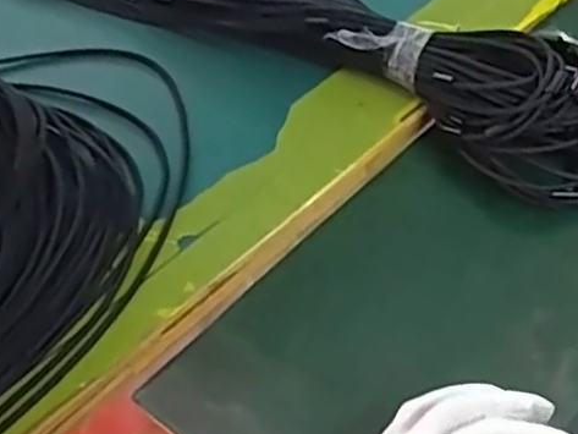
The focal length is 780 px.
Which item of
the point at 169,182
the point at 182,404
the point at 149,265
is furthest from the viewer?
the point at 169,182

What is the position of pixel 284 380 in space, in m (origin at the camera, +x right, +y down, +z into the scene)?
(-0.002, 0.097, 0.467)

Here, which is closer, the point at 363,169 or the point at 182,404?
the point at 182,404

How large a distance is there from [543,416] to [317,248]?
19.7 centimetres

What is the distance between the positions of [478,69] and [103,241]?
0.277 meters

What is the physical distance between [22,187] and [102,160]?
76 millimetres

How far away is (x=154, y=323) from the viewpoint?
1.586 feet

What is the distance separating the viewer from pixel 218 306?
497mm

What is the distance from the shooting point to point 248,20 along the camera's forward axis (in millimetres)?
651

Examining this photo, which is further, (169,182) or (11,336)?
(169,182)

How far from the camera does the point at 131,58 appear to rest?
2.304ft

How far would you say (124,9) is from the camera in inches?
27.86

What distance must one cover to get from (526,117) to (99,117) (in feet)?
1.053

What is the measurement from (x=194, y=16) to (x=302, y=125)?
6.17 inches

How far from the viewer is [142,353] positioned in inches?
18.70

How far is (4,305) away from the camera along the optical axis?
0.493 meters

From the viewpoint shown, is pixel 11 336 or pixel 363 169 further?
pixel 363 169

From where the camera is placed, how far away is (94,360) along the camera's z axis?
47.3 centimetres

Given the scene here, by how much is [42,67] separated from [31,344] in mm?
251

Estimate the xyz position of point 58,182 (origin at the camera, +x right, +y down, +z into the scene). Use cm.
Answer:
(-14.3, -2.0, 52.8)

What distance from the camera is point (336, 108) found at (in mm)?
600

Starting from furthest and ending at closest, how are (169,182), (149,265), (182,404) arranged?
(169,182), (149,265), (182,404)

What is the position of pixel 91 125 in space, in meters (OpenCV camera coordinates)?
(-0.140, -0.065, 0.604)
